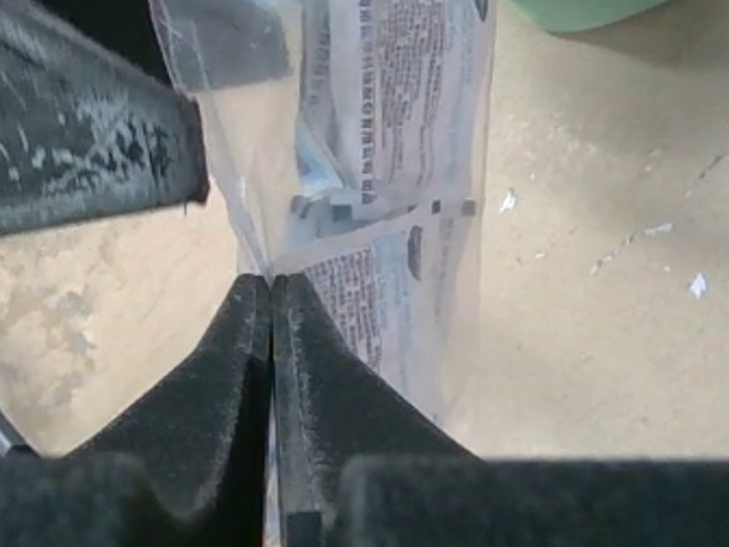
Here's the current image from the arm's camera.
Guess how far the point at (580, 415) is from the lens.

~32.5 cm

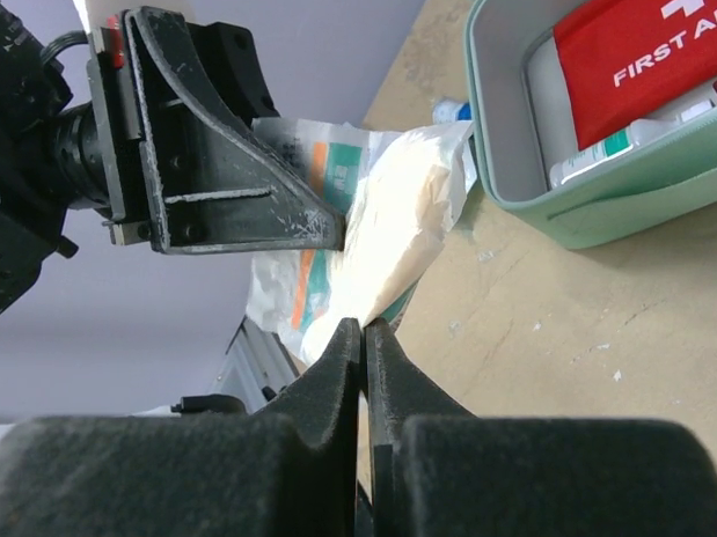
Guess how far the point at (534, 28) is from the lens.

~43.7 cm

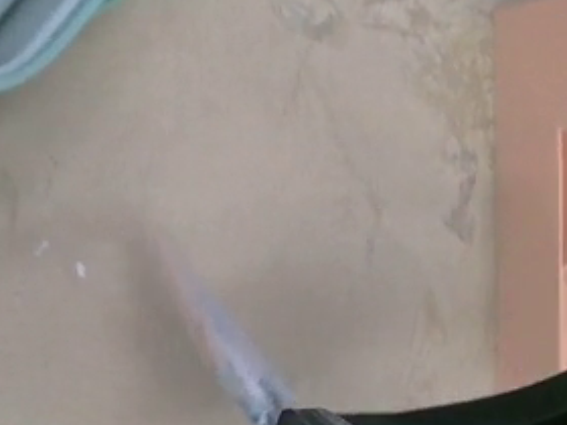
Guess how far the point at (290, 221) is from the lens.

~46.1 cm

